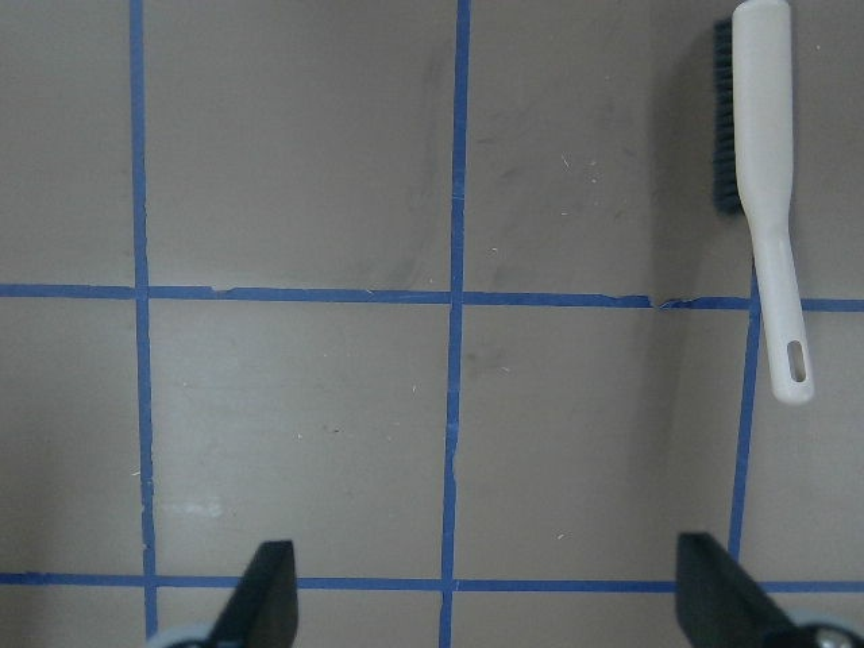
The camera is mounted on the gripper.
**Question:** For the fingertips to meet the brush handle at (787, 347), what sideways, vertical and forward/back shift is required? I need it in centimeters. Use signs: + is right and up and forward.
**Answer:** (22.2, 1.7, 26.3)

